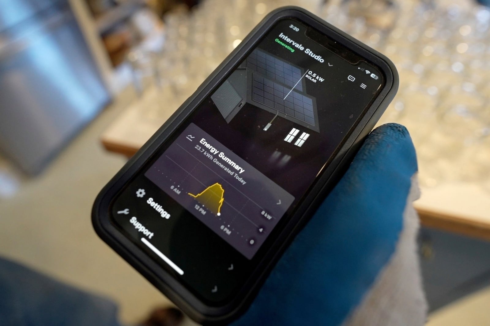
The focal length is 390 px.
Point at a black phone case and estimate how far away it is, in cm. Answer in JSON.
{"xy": [300, 212], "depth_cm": 16.1}
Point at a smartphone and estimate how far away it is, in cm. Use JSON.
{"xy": [244, 163], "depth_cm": 16.7}
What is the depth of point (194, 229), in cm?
16.1
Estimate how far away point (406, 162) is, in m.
0.17
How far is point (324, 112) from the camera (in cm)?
17.3
